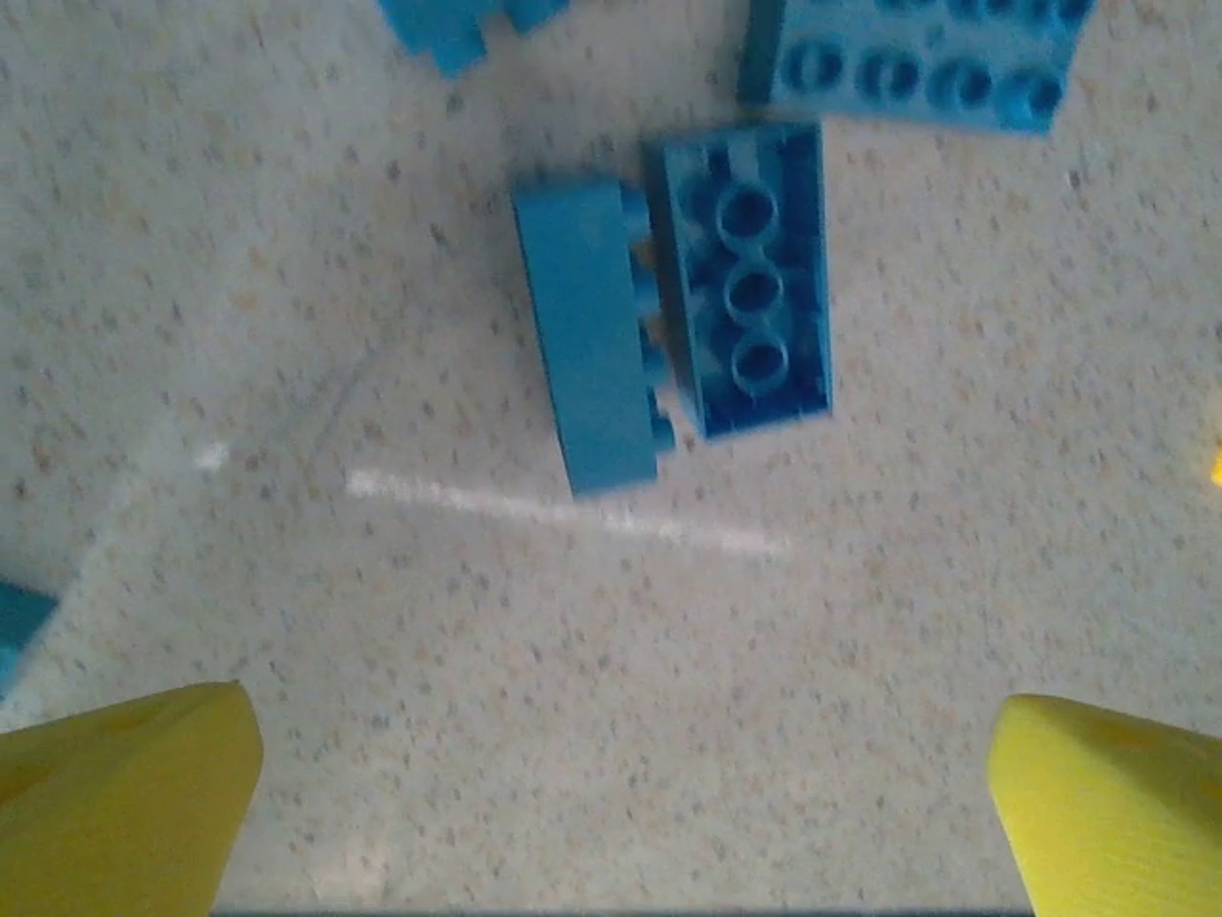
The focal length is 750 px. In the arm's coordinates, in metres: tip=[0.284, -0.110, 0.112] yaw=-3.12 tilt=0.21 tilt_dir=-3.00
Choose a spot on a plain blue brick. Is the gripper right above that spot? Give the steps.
Plain blue brick: pixel (592, 295)
Where the gripper would land: (536, 420)
Gap right in the picture ≈ 0.009 m
Gap up in the picture ≈ 0.038 m
Picture right, in the arm's axes = (cos(yaw), sin(yaw)) = (cos(-3.12), sin(-3.12)) = (-1.000, -0.022)
Picture up, in the arm's axes = (-sin(yaw), cos(yaw)) = (0.022, -1.000)
Move = gap right × picture right + gap up × picture up = 0.009 × (-1.000, -0.022) + 0.038 × (0.022, -1.000) = (-0.008, -0.038) m
New position = tip + move = (0.284, -0.110) + (-0.008, -0.038) = (0.276, -0.148) m
Distance to move = √((-0.008)² + (-0.038)²) = 0.039 m
Lined up (within 0.02 m)? 0.039 ≥ 0.02, so no
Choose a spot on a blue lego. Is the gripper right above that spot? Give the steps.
Blue lego: pixel (978, 65)
Where the gripper would land: (536, 420)
Gap right in the picture ≈ 0.088 m
Gap up in the picture ≈ 0.077 m
Picture right, in the arm's axes = (cos(yaw), sin(yaw)) = (cos(-3.12), sin(-3.12)) = (-1.000, -0.022)
Picture up, in the arm's axes = (-sin(yaw), cos(yaw)) = (0.022, -1.000)
Move = gap right × picture right + gap up × picture up = 0.088 × (-1.000, -0.022) + 0.077 × (0.022, -1.000) = (-0.086, -0.079) m
New position = tip + move = (0.284, -0.110) + (-0.086, -0.079) = (0.198, -0.189) m
Distance to move = √((-0.086)² + (-0.079)²) = 0.117 m
Lined up (within 0.02 m)? 0.117 ≥ 0.02, so no
